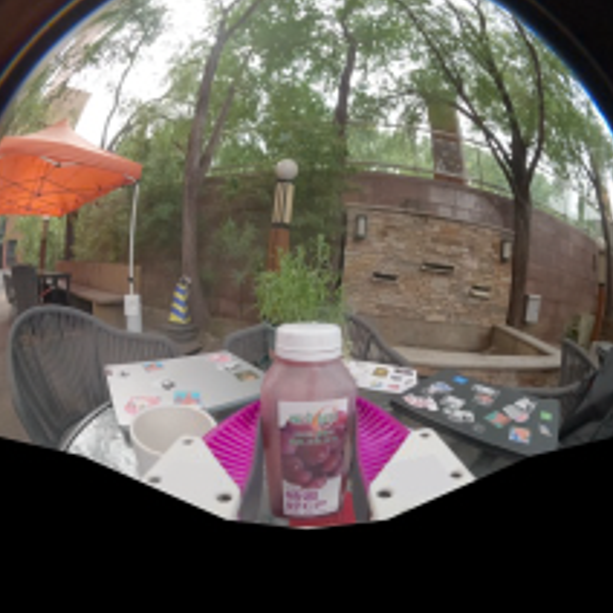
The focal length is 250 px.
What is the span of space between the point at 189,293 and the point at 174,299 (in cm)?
19.9

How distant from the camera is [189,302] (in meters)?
2.772

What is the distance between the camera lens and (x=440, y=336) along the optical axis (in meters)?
2.865

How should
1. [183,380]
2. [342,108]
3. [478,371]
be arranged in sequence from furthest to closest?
[342,108] > [478,371] > [183,380]

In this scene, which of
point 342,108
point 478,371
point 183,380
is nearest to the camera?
point 183,380

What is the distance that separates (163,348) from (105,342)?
9.62 inches

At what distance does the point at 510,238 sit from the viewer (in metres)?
2.466

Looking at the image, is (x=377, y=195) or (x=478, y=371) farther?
(x=377, y=195)

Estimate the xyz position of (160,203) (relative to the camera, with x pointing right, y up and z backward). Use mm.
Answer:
(-1875, 1298, -2641)

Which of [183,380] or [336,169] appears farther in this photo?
[336,169]

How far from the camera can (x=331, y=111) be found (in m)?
2.199

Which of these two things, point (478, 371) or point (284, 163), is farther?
point (284, 163)

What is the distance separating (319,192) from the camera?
2.428 meters

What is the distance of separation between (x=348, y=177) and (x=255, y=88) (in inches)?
69.19

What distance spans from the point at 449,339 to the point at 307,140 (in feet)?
9.575

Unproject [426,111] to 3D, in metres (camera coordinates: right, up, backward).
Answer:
(1.565, 2.526, -2.225)

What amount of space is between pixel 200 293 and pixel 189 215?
0.931 m

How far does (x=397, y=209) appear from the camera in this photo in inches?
104.96

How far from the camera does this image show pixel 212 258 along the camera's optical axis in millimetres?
2679

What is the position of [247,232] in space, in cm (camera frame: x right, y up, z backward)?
(-62.5, 77.2, -252.9)

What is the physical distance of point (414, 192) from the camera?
257.9cm

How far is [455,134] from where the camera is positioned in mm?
2279

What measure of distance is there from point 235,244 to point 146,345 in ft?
6.743
